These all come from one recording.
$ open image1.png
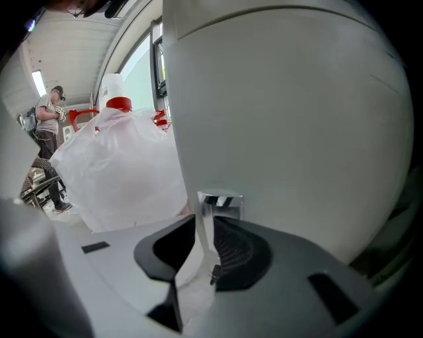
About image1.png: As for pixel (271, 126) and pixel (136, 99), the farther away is pixel (136, 99).
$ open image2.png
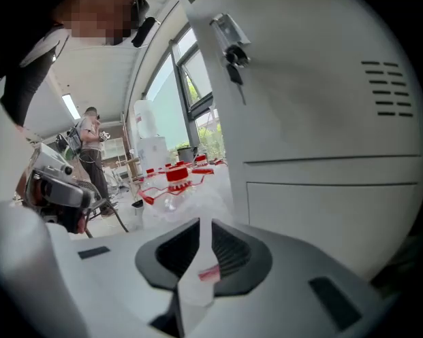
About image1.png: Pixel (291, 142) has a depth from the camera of 6.8 centimetres.
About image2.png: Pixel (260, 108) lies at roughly 10.5 centimetres from the camera.
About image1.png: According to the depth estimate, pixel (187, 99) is 9.3 centimetres from the camera.
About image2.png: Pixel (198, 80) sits 107.3 centimetres from the camera.
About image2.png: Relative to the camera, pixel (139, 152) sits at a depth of 104.0 centimetres.
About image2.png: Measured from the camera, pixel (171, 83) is 138.4 centimetres away.
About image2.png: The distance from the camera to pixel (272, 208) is 12.9 centimetres.
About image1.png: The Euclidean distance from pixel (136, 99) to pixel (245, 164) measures 208.3 centimetres.
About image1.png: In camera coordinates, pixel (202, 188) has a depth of 10.7 centimetres.
